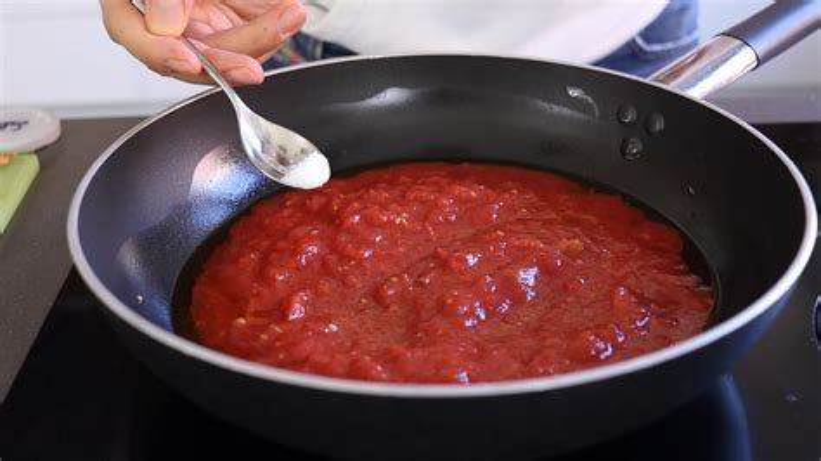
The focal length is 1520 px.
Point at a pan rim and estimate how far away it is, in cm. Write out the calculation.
Position in the image: (416, 387)
Endpoints: (89, 283), (801, 272)
Size in pixels = √((801 − 89)² + (283 − 272)²) = 712 px
Real size ≈ 27.0 cm
Distance from the camera = focal length × real size / size in pixels = 1520 × 27.0 / 712 = 57.6 cm
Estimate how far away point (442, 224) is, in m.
0.753
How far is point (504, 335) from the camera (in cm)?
66.3
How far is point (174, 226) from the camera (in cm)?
76.1
